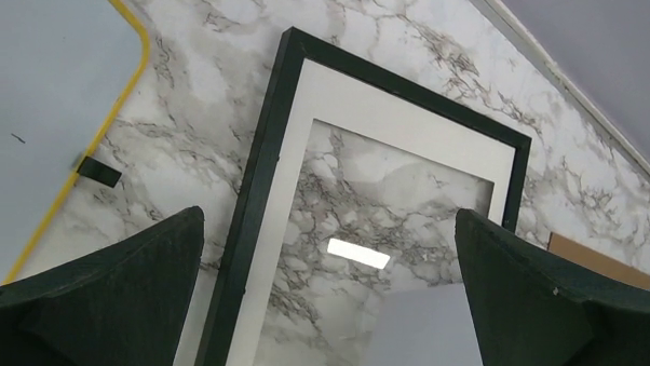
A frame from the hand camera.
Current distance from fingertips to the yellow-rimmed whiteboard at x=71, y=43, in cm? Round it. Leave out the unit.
21
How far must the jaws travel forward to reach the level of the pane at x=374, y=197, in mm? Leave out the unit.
180
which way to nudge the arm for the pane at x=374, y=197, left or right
right
